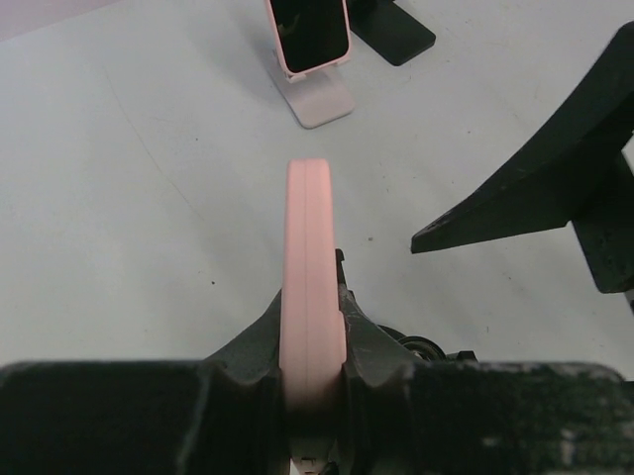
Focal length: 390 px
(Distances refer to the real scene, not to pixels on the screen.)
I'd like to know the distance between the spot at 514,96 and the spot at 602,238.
It's about 33.9 cm.

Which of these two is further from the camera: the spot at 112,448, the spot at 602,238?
The spot at 602,238 is the farther one.

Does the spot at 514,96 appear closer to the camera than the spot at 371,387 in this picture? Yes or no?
no

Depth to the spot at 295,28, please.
Maybe 36.2 cm.

